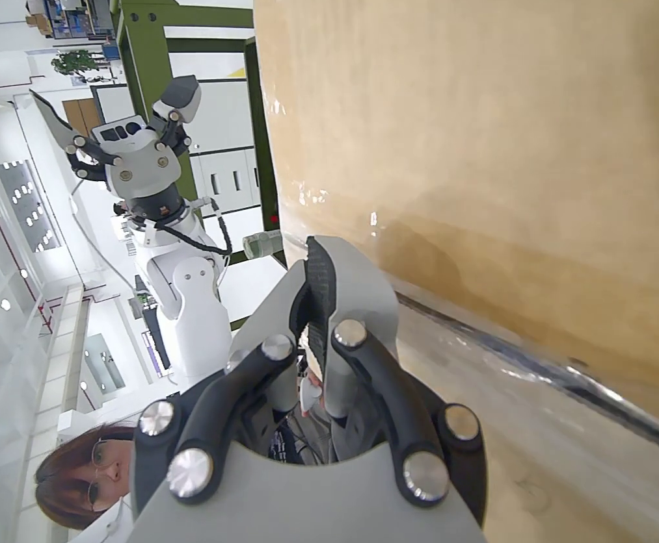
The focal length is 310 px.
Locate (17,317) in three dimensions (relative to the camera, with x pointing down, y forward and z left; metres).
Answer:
(0.811, 4.944, 5.433)

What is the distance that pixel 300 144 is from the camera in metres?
0.138

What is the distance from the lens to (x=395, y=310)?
9.8cm

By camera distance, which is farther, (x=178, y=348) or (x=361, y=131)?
(x=178, y=348)

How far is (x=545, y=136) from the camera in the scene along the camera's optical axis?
0.060 metres

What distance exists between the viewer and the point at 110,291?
18.760 ft

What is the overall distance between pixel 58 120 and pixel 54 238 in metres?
7.025

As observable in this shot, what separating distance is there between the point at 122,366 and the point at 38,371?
129.2 cm

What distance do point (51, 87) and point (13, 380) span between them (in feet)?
15.318

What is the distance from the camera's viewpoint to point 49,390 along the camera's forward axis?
183.09 inches

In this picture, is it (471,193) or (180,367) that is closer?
(471,193)

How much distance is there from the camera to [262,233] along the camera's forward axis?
0.944 metres

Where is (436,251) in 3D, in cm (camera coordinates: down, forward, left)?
(-0.6, 9.5, -3.2)

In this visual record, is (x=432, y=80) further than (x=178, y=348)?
No

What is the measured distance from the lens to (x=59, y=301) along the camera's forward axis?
18.356 feet

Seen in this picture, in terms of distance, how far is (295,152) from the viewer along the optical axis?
0.144 m

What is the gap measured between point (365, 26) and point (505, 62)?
46 mm
